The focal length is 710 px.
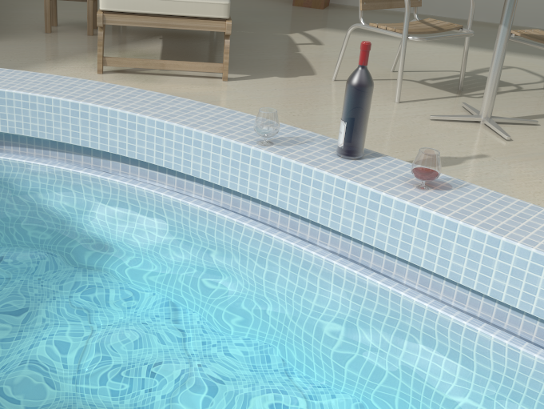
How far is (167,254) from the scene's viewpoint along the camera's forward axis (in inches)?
102

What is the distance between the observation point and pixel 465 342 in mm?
2262

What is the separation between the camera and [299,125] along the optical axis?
10.9 feet

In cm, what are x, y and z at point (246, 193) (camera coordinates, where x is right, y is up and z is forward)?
(-10, 4, 282)

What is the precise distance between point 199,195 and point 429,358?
1.32 m

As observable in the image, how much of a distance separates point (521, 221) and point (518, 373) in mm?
485

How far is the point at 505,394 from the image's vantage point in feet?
6.69

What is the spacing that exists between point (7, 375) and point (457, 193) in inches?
61.7

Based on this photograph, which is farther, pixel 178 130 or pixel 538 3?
pixel 538 3

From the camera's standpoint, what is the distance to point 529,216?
7.76ft

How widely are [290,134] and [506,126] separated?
51.0 inches

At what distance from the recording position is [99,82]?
3373mm

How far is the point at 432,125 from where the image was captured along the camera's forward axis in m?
3.51

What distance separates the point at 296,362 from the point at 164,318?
44cm

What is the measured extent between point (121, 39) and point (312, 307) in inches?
118

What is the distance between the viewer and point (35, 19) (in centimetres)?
508

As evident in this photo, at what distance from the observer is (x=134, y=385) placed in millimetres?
1900

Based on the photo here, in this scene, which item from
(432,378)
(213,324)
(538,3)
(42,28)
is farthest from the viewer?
(538,3)

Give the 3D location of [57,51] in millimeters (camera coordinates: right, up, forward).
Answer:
(-1302, 925, 4224)

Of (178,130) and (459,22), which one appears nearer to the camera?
(178,130)

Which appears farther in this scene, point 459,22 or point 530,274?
point 459,22

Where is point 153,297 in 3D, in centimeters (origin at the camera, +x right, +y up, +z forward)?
(-39, -30, 231)

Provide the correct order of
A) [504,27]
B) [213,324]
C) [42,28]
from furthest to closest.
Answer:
1. [42,28]
2. [504,27]
3. [213,324]
